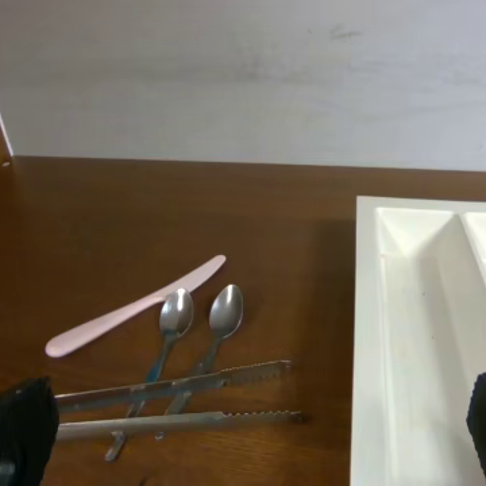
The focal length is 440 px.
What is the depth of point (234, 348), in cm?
33.4
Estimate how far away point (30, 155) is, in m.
0.696
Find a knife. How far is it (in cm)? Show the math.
Location: (68, 342)
Edges: (46, 353), (220, 266)
Size in the image = √((220 - 46)² + (353 - 266)²) = 195 px
Actual size ≈ 16.4 cm
Depth = focal length × actual size / size in the image = 440 × 16.4 / 195 = 37.0 cm
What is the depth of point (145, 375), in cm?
31.5
